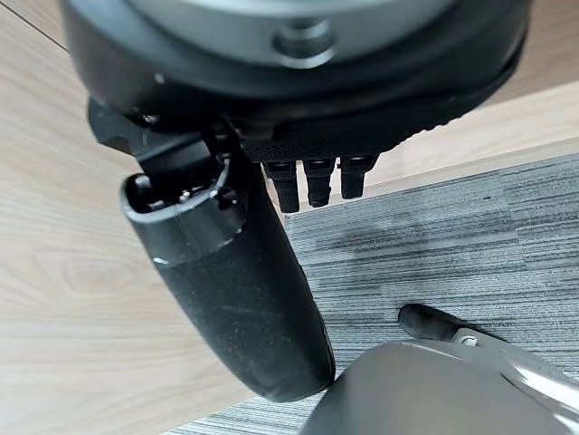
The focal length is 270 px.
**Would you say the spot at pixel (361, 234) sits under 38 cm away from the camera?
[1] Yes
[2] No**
2

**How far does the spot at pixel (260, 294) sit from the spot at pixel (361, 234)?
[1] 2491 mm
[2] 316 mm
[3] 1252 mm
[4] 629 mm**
4

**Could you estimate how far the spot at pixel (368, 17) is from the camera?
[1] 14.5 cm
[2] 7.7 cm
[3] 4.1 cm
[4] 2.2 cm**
3

